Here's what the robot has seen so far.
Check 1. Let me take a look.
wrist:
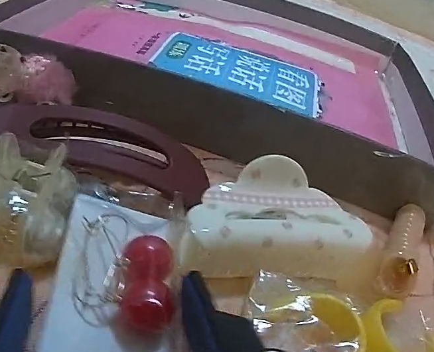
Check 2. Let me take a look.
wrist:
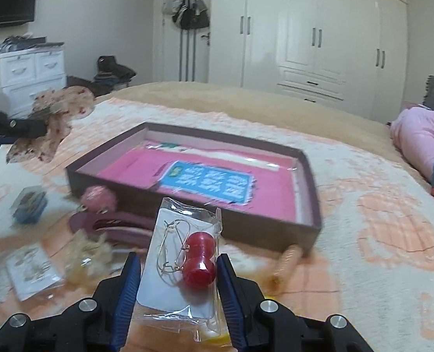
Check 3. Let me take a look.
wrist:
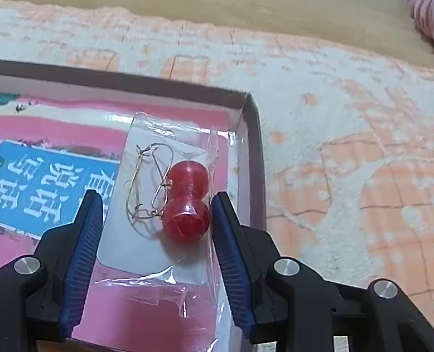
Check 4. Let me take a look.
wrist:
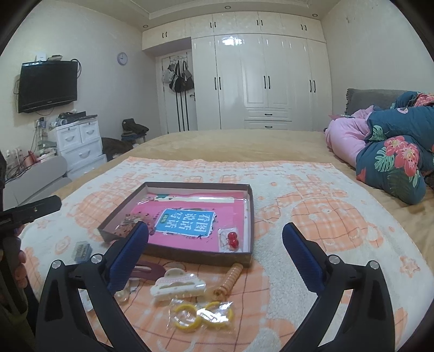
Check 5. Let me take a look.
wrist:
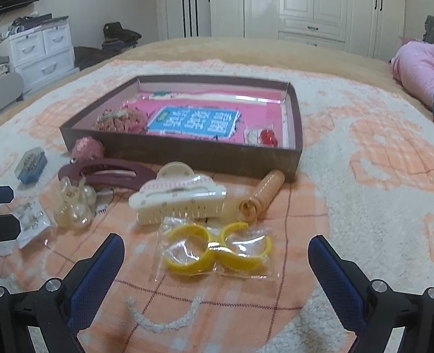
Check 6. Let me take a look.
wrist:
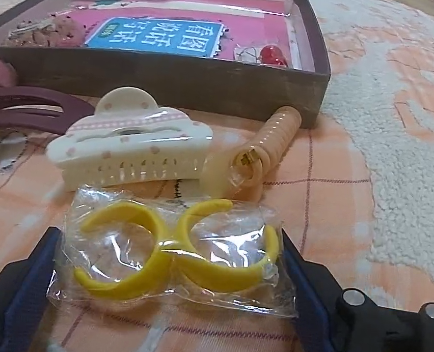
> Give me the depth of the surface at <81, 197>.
115 mm.
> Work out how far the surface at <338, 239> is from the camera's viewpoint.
129 mm.
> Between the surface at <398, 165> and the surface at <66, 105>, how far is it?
200 mm.
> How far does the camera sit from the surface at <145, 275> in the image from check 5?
138 mm.
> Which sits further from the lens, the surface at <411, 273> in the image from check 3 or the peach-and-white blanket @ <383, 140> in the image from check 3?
The peach-and-white blanket @ <383, 140> in the image from check 3.
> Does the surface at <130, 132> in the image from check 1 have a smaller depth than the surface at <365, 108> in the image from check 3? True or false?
True.
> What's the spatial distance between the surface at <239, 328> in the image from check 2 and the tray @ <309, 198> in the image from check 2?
251 mm.
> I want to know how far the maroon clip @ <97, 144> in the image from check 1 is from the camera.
167 mm.
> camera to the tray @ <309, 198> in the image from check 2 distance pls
290 mm.
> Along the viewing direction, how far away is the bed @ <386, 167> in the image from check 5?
225 mm.
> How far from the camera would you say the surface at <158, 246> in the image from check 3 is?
118 mm.
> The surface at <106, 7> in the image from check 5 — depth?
1775 mm.
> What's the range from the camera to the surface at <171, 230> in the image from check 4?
322 mm.
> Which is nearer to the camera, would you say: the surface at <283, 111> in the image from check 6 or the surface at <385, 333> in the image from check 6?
The surface at <385, 333> in the image from check 6.
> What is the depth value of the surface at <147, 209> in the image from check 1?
160 mm.
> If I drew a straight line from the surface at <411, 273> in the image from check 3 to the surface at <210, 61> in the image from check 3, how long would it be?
315 mm.
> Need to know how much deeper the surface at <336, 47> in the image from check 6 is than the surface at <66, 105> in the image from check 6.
106 mm.
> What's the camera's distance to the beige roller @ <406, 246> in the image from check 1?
167 mm.
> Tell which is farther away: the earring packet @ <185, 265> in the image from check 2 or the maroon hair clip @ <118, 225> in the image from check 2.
The maroon hair clip.
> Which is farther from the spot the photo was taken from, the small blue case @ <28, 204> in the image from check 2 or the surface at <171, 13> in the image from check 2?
The surface at <171, 13> in the image from check 2.
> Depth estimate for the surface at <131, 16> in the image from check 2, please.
2410 mm.
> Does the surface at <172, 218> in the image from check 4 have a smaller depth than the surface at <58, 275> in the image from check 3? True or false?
False.
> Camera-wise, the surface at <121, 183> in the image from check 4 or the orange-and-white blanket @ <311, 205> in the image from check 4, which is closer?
The orange-and-white blanket @ <311, 205> in the image from check 4.
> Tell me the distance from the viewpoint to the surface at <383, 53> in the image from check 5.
1875 mm.
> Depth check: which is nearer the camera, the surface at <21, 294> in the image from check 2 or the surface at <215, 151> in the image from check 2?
The surface at <21, 294> in the image from check 2.
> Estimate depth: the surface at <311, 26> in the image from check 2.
2123 mm.
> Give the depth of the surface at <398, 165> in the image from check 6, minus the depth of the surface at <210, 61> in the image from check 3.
-231 mm.
